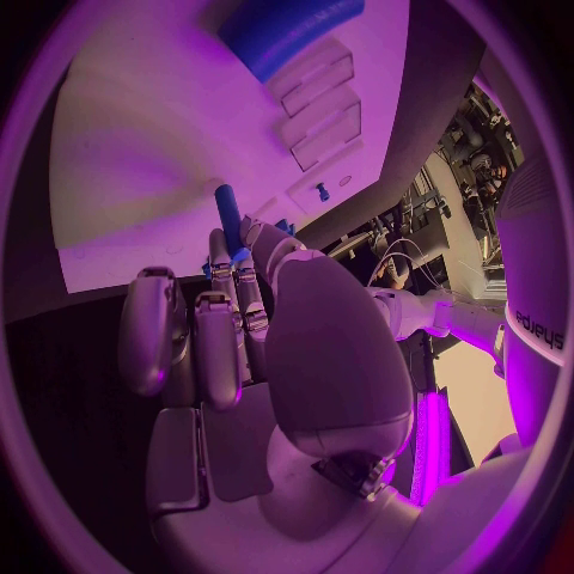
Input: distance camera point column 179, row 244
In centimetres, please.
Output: 18.6
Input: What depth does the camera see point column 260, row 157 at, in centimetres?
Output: 13.2
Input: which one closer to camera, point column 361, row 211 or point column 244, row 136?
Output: point column 244, row 136
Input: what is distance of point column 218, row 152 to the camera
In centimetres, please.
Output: 10.7
